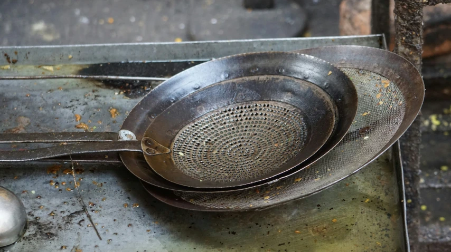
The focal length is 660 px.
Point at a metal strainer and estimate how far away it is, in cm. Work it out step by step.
Position in the image: (354, 151)
Edges: (187, 208), (417, 73)
Size in pixels = sqrt((417 - 187)**2 + (208 - 73)**2) = 267 px
True size ~ 32.4 cm
Depth = focal length * true size / size in pixels = 660 * 32.4 / 267 = 80.1 cm
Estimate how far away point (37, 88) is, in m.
0.989
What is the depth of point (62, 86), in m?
0.991
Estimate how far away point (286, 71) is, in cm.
87.9
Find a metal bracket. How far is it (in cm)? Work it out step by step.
Position in the image: (153, 147)
Edges: (141, 143), (170, 152)
Size in pixels = sqrt((170 - 141)**2 + (152 - 143)**2) = 30 px
True size ~ 3.9 cm
Depth = focal length * true size / size in pixels = 660 * 3.9 / 30 = 85.8 cm
